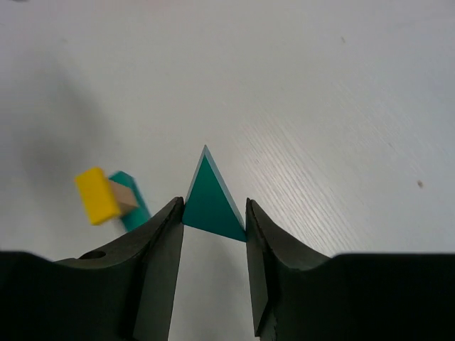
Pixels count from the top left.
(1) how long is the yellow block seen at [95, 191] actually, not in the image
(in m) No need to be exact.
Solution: 0.05 m
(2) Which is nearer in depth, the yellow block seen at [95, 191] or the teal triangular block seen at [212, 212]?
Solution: The teal triangular block
